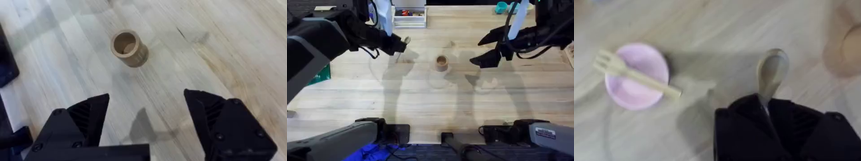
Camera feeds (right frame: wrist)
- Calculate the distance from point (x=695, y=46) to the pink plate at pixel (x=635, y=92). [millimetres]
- About 97 millimetres
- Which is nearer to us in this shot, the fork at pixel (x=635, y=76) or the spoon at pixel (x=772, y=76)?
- The spoon
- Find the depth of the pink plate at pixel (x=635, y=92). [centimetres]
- About 29.4 centimetres
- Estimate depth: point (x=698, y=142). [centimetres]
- About 30.0 centimetres
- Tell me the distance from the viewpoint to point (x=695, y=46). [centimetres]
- About 30.3 centimetres
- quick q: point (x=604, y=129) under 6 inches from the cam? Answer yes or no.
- No
